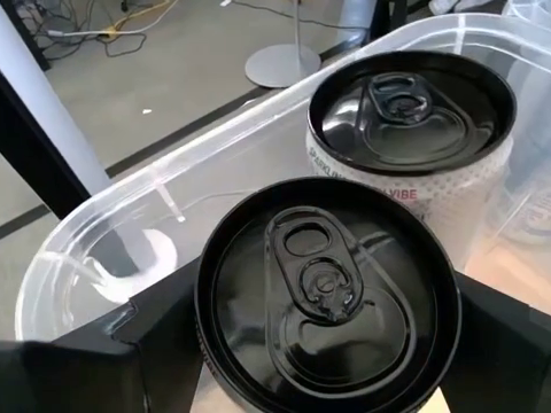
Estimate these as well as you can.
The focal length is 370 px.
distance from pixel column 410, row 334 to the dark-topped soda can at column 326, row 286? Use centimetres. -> 1.9 centimeters
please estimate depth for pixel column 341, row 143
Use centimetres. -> 12.0 centimeters
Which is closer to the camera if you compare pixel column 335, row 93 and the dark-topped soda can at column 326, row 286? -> the dark-topped soda can at column 326, row 286
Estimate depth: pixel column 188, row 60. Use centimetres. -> 229.0 centimeters
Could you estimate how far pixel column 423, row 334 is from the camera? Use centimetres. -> 7.7 centimeters
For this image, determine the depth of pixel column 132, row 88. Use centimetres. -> 215.0 centimeters
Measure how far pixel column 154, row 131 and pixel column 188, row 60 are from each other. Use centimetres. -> 66.1 centimeters
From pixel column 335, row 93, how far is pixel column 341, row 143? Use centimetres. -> 2.2 centimeters
